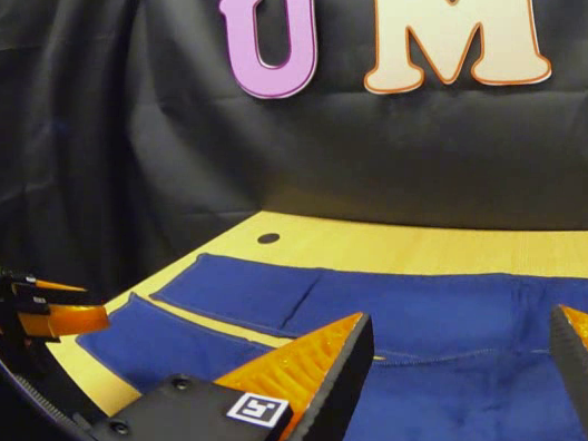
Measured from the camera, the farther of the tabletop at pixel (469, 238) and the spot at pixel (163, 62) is the spot at pixel (163, 62).
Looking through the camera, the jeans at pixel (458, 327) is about 43.6 cm away.
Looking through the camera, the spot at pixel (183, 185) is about 112.6 cm away.
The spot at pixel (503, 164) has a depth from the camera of 59.3 cm.
